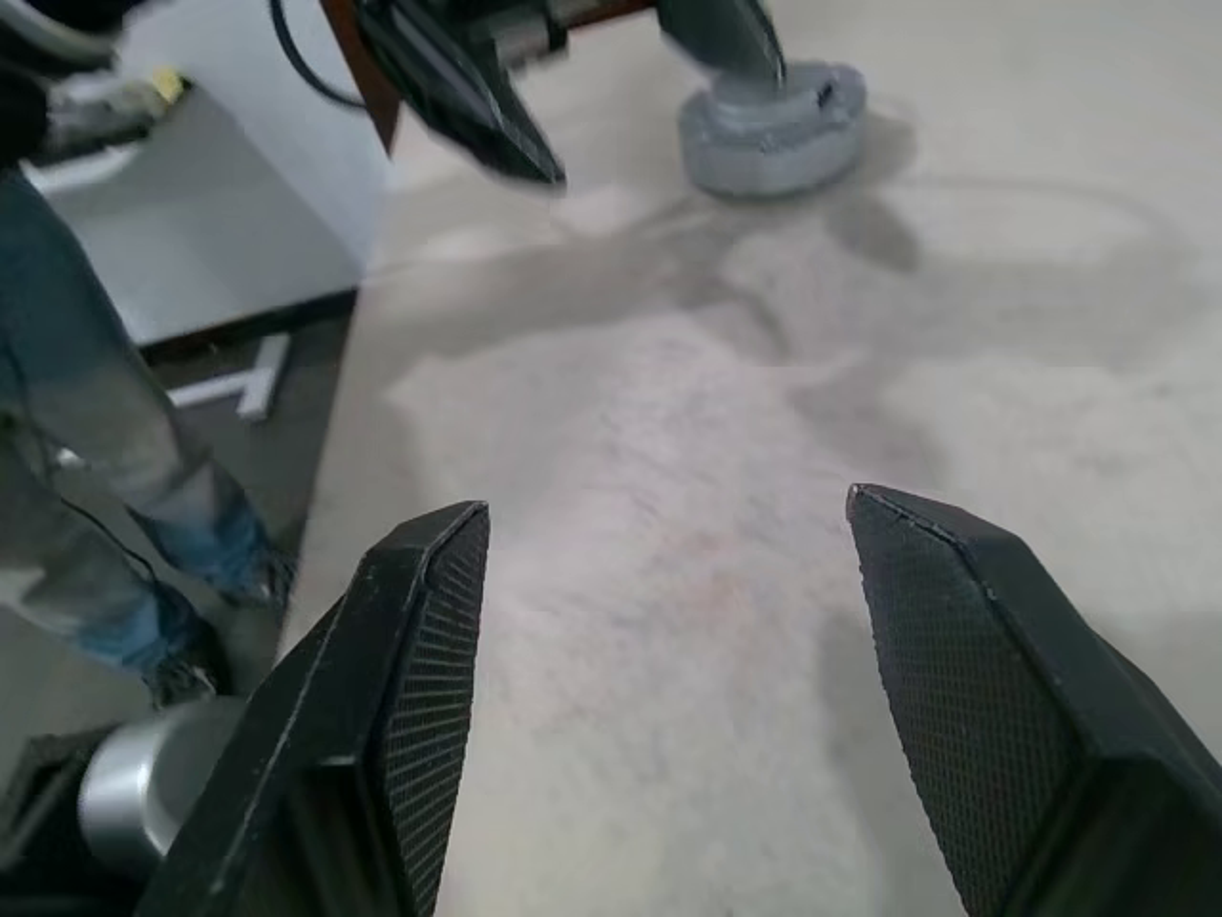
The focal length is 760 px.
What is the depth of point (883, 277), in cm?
27.6
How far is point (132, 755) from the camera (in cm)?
34.7
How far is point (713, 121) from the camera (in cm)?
33.2
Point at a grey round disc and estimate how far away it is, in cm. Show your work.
Position in the image: (757, 142)
Edges: (682, 149), (862, 116)
Size in the image = √((862 - 682)² + (149 - 116)²) = 183 px
Physical size ≈ 7.7 cm
Distance from the camera = focal length · physical size / size in the image = 760 · 7.7 / 183 = 32.0 cm
